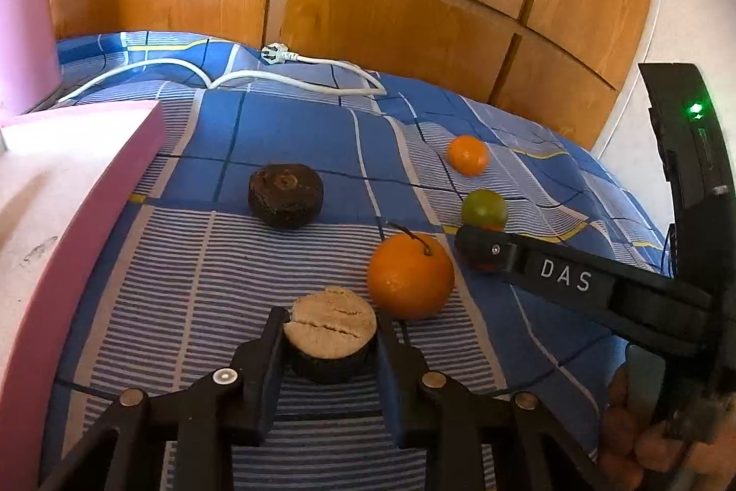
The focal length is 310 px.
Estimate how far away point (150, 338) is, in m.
0.102
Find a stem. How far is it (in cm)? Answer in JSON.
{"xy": [427, 249], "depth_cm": 12.6}
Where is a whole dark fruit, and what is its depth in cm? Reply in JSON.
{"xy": [286, 195], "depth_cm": 15.3}
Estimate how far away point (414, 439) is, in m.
0.063
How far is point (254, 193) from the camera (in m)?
0.152
